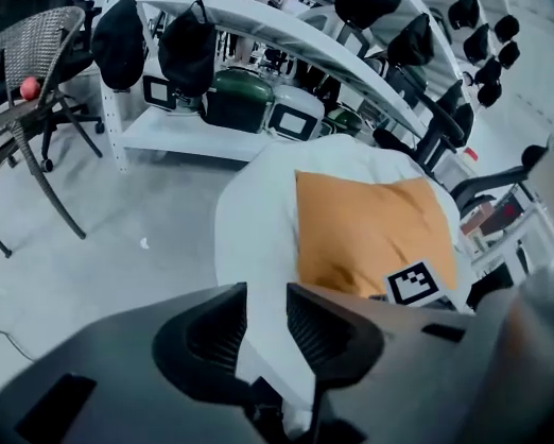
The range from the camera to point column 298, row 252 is 37.2 centimeters.
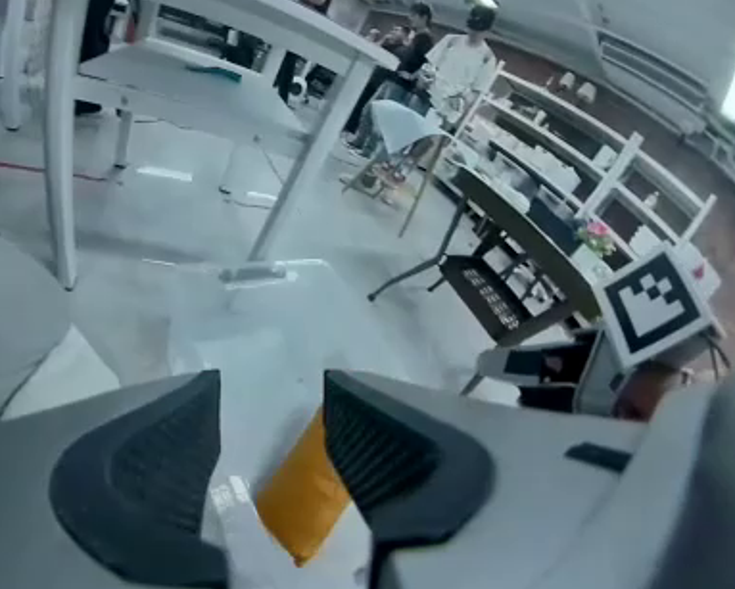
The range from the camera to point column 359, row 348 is 75.6 centimeters.
